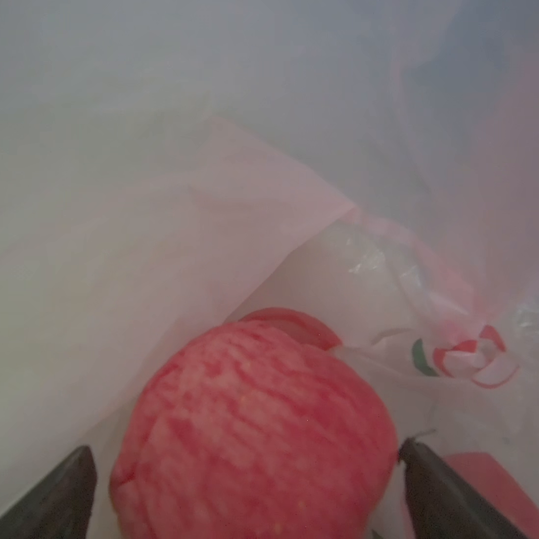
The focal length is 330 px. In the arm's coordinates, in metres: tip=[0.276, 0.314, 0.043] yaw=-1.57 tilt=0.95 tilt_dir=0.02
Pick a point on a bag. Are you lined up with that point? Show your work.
Bag: at (51, 203)
Spot straight below the gripper: (256, 449)
Gap right in the picture ≈ -0.107 m
Gap up in the picture ≈ 0.104 m
Picture right, in the arm's axes = (cos(yaw), sin(yaw)) = (cos(-1.57), sin(-1.57)) = (0.001, -1.000)
Picture up, in the arm's axes = (-sin(yaw), cos(yaw)) = (1.000, 0.001)
Move = gap right · picture right + gap up · picture up = -0.107 · (0.001, -1.000) + 0.104 · (1.000, 0.001) = (0.104, 0.107) m
New position = tip + move = (0.276, 0.314) + (0.104, 0.107) = (0.380, 0.421) m
Length of the move = √(0.104² + 0.107²) = 0.149 m
Lined up (within 0.02 m)? 0.149 ≥ 0.02, so no
